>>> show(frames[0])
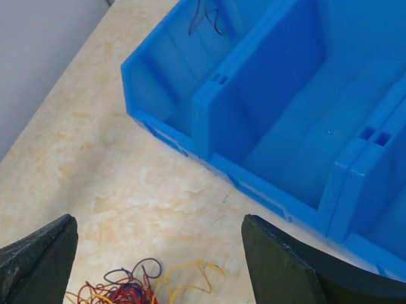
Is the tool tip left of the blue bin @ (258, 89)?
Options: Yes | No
Yes
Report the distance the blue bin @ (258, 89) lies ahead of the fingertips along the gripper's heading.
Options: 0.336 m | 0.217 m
0.217 m
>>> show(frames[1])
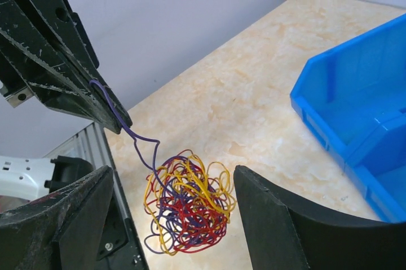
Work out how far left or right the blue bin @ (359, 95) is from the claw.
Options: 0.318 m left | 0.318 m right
0.318 m right
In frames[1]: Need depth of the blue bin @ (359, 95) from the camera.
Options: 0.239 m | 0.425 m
0.425 m
